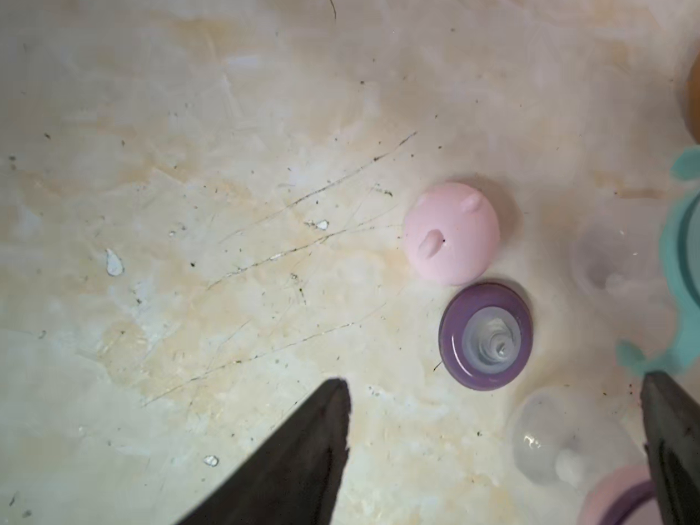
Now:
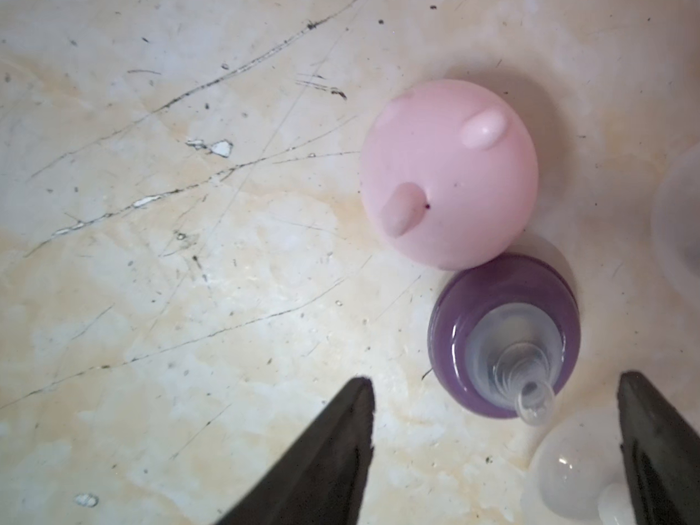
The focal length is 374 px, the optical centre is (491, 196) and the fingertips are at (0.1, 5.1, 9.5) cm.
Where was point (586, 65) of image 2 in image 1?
[525, 174]
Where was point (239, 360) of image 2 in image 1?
[319, 357]
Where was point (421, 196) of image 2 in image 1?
[441, 235]
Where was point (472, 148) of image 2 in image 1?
[465, 211]
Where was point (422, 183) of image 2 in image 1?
[441, 229]
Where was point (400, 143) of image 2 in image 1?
[429, 212]
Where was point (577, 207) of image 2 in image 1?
[526, 254]
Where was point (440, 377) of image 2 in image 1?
[446, 367]
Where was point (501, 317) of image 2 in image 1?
[483, 317]
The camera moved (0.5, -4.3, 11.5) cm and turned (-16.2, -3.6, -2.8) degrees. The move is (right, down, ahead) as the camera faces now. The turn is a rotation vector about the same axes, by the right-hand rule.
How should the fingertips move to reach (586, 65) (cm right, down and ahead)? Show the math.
Same point in image 1: (525, 174)
Lens distortion: small, but non-square pixels can throw off triangulation
Estimated depth ~ 17.1 cm
Right of the camera ~ 4.3 cm
Down from the camera ~ -5.5 cm
Offset = (right, down, depth) - fingertips = (4.3, -5.5, 17.1) - (0.1, 5.1, 9.5) = (4.2, -10.6, 7.6) cm
Is that point where the fingertips would close? no
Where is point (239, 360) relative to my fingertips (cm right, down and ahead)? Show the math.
Same point in image 1: (319, 357)
Lens distortion: small
Without the rotation = (319, 357) rotated by (16.2, 3.6, 2.8) degrees = (353, 233)
Shift in y = 233 - 360 = -127 px
Pixels from centre = 233 - 196 = 37 px
Depth = (focal length * move down - pixels from centre * move ahead) / shift = (374 * (-4.3) - 37 * 11.5) / (-127) = (-1608.2 - 425.5) / (-127) = -2033.7 / (-127) = 16.0 cm
Right of the camera ~ -10.8 cm
Down from the camera ~ 6.6 cm
Offset = (right, down, depth) - fingertips = (-10.8, 6.6, 16.0) - (0.1, 5.1, 9.5) = (-10.9, 1.5, 6.5) cm
Is that point where the fingertips would close? no
